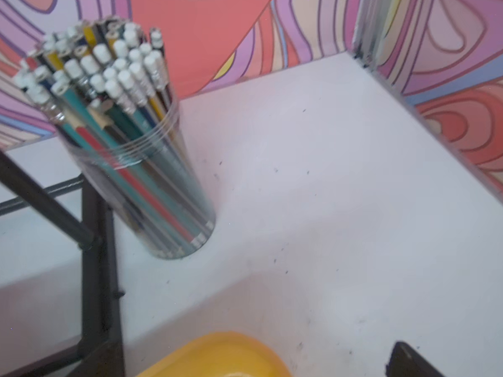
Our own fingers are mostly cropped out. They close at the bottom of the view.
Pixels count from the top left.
For this frame, decide whether the end effector is aligned with the pencil cup to within 5 centimetres.
A) Yes
B) No
B)

How far should the end effector advance along its axis to be level with the yellow tray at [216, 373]?
A) 4.7 centimetres
B) 7.9 centimetres
B)

What forward distance along the gripper's axis separates the fingertips from the pencil cup?
A) 50.5 centimetres
B) 12.1 centimetres
C) 24.7 centimetres
B)

For the gripper to line up with the yellow tray, what vertical move in the end effector's frame is needed?
A) 12.7 centimetres down
B) 12.7 centimetres up
A)

